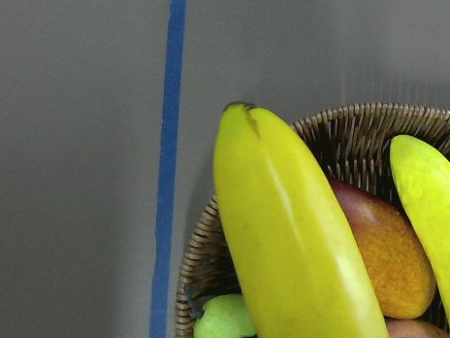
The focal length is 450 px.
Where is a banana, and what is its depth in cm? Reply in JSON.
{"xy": [305, 286], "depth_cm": 12.9}
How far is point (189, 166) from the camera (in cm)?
28.5
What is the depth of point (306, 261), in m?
0.13
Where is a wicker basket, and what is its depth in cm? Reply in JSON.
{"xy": [346, 137], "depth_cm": 27.4}
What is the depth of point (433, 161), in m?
0.25
